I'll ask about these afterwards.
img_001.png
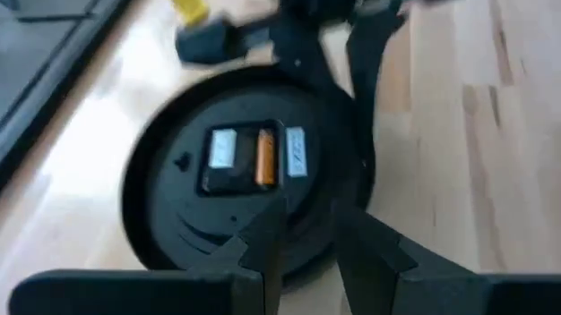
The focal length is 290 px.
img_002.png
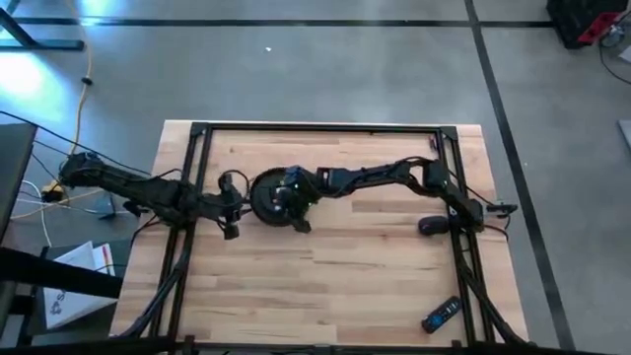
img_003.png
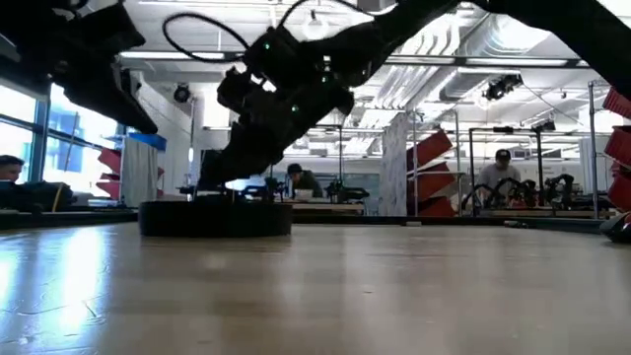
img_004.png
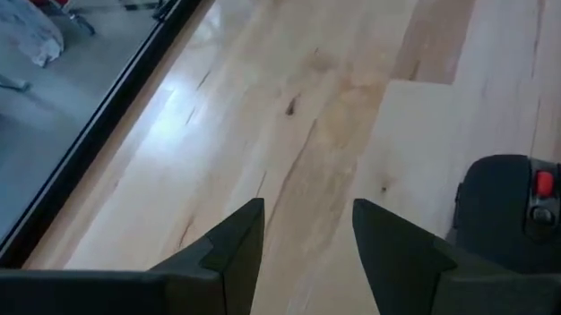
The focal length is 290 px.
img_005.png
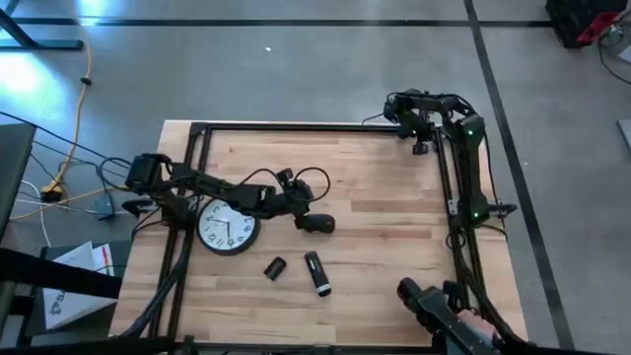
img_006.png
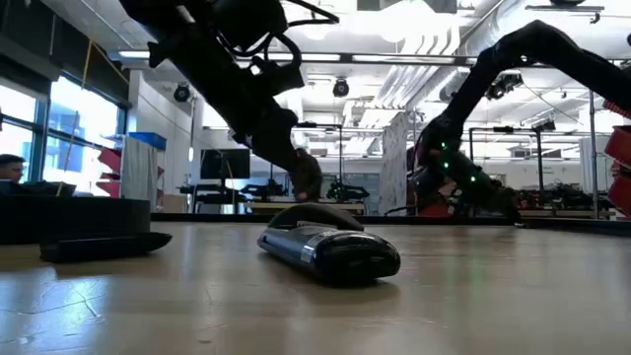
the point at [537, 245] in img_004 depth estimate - 11.9 centimeters
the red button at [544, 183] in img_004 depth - 13.2 centimeters
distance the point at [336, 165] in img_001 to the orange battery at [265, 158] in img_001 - 5.3 centimeters
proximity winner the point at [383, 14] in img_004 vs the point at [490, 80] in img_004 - the point at [490, 80] in img_004
